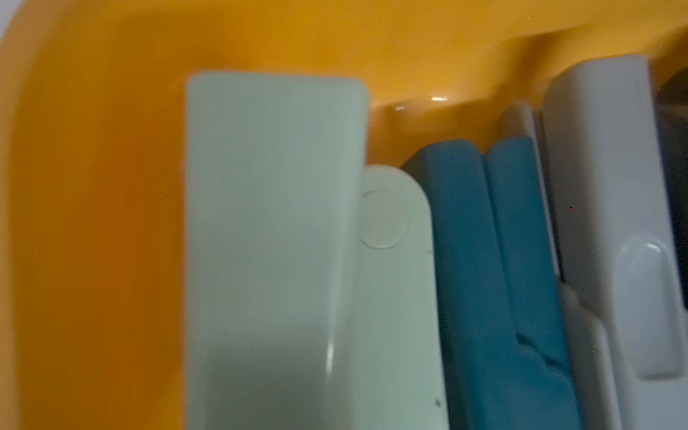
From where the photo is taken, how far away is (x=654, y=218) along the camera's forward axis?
5.05 inches

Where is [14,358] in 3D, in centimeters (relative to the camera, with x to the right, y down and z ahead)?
(-5.9, 2.4, 6.0)

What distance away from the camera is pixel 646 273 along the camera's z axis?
0.13 meters

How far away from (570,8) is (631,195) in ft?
0.17

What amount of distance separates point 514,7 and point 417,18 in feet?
0.09

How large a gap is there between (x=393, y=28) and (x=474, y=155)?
1.63 inches

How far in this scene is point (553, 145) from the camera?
0.14m

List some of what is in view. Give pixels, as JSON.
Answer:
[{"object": "mint plier", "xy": [267, 279]}]

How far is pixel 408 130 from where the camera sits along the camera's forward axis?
15.6 centimetres

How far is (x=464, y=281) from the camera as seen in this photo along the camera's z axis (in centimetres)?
12.5

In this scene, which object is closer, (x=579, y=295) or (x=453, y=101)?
(x=579, y=295)

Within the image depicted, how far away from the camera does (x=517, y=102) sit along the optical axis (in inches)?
6.10

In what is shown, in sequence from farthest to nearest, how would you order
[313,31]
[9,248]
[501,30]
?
1. [501,30]
2. [313,31]
3. [9,248]

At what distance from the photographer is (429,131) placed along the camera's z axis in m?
0.16

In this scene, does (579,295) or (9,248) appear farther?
(579,295)

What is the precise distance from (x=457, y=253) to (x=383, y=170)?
31 mm

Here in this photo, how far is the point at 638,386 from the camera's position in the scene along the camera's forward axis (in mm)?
122

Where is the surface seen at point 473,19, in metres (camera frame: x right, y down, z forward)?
(0.034, -0.051, 0.131)
